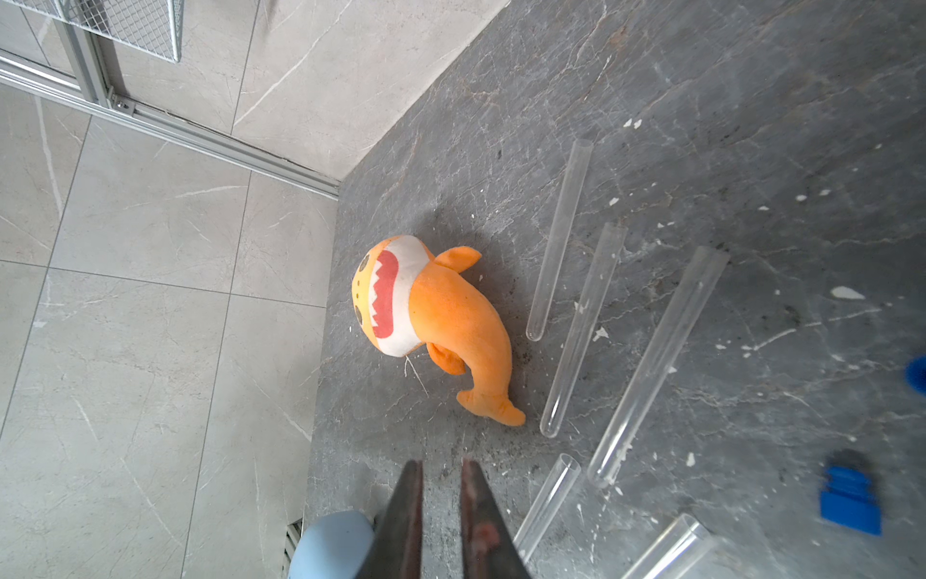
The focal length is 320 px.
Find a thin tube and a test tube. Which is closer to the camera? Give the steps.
Thin tube: pixel (612, 234), depth ≈ 22.8 cm
Test tube: pixel (709, 262), depth ≈ 17.9 cm
Compare the depths: 17.9 < 22.8
Answer: test tube
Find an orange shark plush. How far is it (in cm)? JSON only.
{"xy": [416, 304], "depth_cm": 29.1}
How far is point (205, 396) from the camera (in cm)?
61.1
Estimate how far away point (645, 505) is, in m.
0.191
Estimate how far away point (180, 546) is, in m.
0.564
